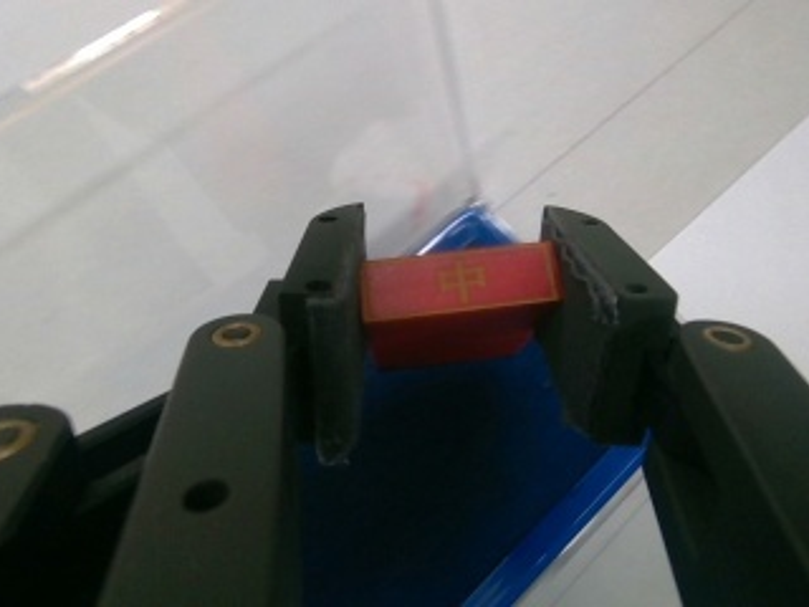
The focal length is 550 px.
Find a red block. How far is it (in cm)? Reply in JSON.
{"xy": [453, 304], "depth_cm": 9.8}
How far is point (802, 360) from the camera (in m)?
0.163
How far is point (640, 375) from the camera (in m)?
0.084
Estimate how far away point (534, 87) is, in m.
0.198
